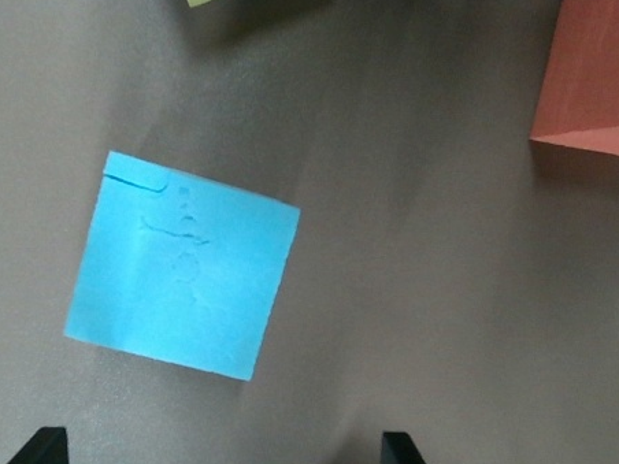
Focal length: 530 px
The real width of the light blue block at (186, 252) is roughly 0.060 m.
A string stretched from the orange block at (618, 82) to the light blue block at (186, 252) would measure 0.159 m.
